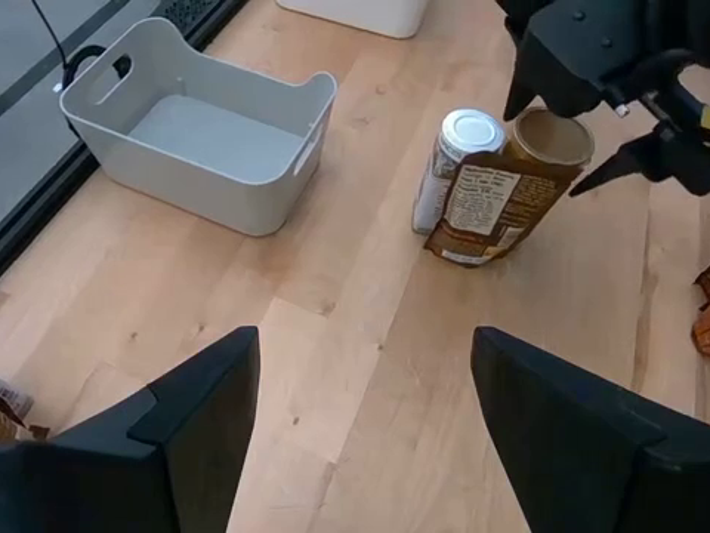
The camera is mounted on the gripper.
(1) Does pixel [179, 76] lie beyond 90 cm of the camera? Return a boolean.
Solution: False
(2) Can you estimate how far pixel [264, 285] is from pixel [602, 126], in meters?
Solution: Roughly 0.400 m.
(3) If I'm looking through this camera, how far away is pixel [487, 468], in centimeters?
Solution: Roughly 33.5 cm.
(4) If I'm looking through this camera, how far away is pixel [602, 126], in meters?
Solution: Roughly 0.527 m.
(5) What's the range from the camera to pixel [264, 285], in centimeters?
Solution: Roughly 38.5 cm.
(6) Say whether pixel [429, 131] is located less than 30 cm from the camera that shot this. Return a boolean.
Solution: False
